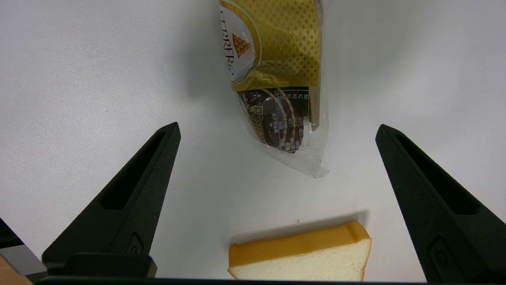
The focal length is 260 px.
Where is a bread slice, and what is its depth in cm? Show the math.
Location: (324, 254)
Edges: (229, 250), (369, 251)
Span in pixels = sqrt((369 - 229)**2 + (251 - 250)**2) = 140 px
Actual span ~ 11.1 cm
Distance = focal length * actual span / span in pixels = 260 * 11.1 / 140 = 20.6 cm
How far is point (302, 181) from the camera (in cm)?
18.6
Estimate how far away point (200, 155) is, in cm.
16.3
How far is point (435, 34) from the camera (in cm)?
14.9
